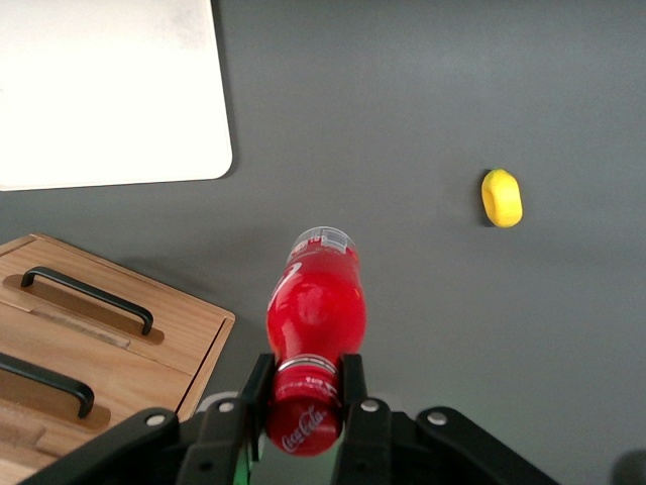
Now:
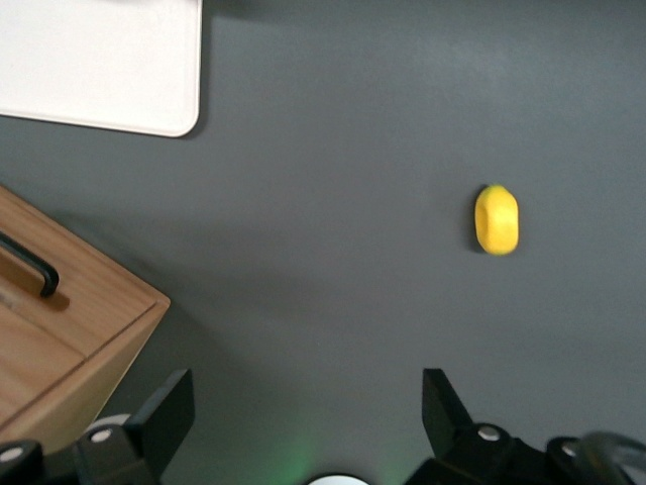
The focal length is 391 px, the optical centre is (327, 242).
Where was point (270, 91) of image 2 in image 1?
[289, 124]
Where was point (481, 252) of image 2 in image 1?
[493, 226]
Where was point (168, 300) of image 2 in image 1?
[232, 315]
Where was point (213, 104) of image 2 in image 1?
[242, 144]
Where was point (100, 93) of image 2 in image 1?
[144, 153]
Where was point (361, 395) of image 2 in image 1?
[409, 362]
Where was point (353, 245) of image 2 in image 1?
[382, 239]
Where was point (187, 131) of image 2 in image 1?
[226, 171]
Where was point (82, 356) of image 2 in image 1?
[190, 376]
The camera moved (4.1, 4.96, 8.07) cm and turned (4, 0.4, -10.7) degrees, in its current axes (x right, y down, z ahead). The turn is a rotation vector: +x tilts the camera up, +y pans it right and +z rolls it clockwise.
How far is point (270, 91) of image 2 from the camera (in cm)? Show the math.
In image 1: (289, 124)
Lens distortion: small
Corrected for the turn = (289, 124) rotated by (-4, -0.4, 10.7) degrees = (307, 148)
Disparity in y = 148 - 91 = 57 px
Pixels from centre = 148 - 242 = -94 px
Depth = (focal length * move down - pixels from centre * move ahead) / disparity = (391 * 4.96 - (-94) * 8.07) / 57 = (1939.36 - (-758.58)) / 57 = 2697.94 / 57 = 47.3 cm
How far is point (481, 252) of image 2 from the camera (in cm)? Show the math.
In image 1: (493, 226)
Lens distortion: small
Corrected for the turn = (493, 226) rotated by (-4, -0.4, 10.7) degrees = (488, 284)
Disparity in y = 284 - 252 = 32 px
Pixels from centre = 284 - 242 = 42 px
Depth = (focal length * move down - pixels from centre * move ahead) / disparity = (391 * 4.96 - 42 * 8.07) / 32 = (1939.36 - 338.94) / 32 = 1600.42 / 32 = 50.0 cm
